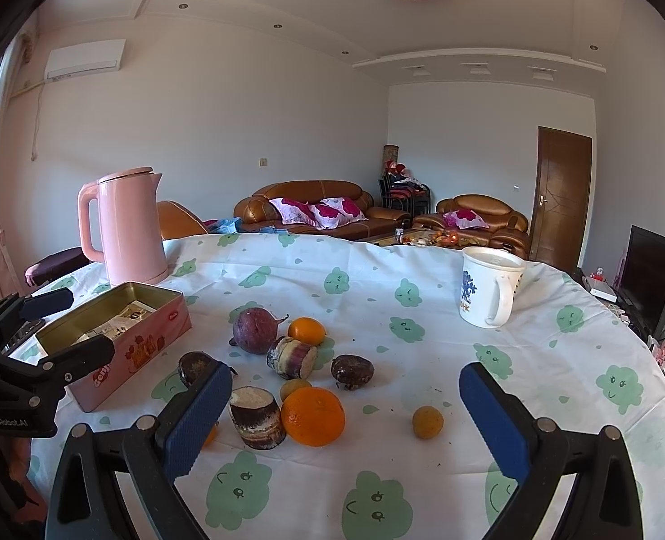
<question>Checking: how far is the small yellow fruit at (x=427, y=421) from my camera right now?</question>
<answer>Roughly 17.9cm</answer>
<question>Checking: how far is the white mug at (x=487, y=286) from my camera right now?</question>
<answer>Roughly 31.8cm</answer>
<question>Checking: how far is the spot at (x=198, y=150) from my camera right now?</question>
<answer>Roughly 232.6cm</answer>
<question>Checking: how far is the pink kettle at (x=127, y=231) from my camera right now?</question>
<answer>Roughly 41.0cm</answer>
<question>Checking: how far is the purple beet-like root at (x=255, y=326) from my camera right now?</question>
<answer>Roughly 27.0cm</answer>
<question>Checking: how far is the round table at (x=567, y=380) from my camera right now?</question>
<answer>Roughly 20.4cm</answer>
